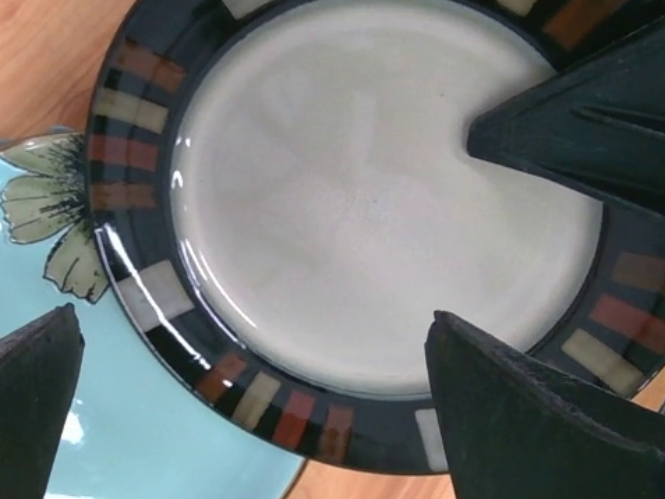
### Farther one, the point at column 654, row 470 or the point at column 105, row 2?
the point at column 105, row 2

### Need depth of the point at column 276, row 29 from the camera. Roughly is fine.
approx. 21 cm

### Of the point at column 438, row 319 and the point at column 544, row 173, which is a longer way from the camera?
the point at column 544, row 173

### Of the point at column 236, row 120 and the point at column 13, row 385, which is a longer way from the camera?
the point at column 236, row 120

